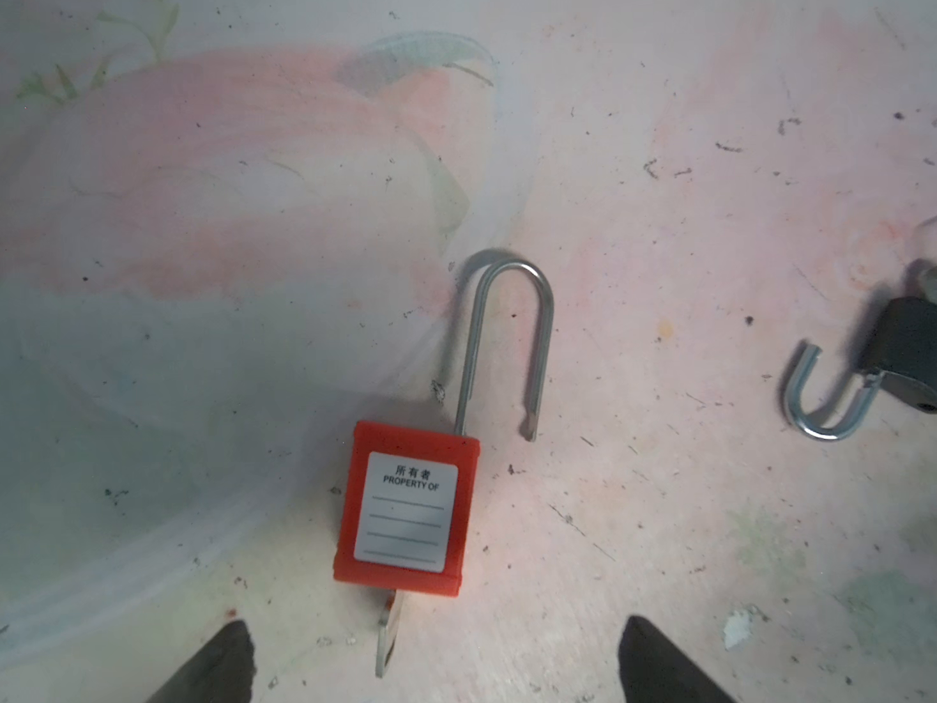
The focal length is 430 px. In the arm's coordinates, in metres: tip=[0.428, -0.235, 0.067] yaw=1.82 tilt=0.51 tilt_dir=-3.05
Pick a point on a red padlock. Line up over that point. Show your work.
Red padlock: pixel (406, 509)
Spot straight below the gripper: (418, 575)
Error right in the image: about -0.004 m
Error up in the image: about 0.018 m
Image right, in the arm's axes = (cos(yaw), sin(yaw)) = (cos(1.82), sin(1.82)) = (-0.247, 0.969)
Image up, in the arm's axes = (-sin(yaw), cos(yaw)) = (-0.969, -0.247)
Move = error right * image right + error up * image up = -0.004 * (-0.247, 0.969) + 0.018 * (-0.969, -0.247) = (-0.016, -0.008) m
New position = tip + move = (0.428, -0.235) + (-0.016, -0.008) = (0.412, -0.243) m
Length of the move = sqrt((-0.016)^2 + (-0.008)^2) = 0.018 m
Lined up to begin with (within 0.02 m)? 0.018 < 0.02, so yes
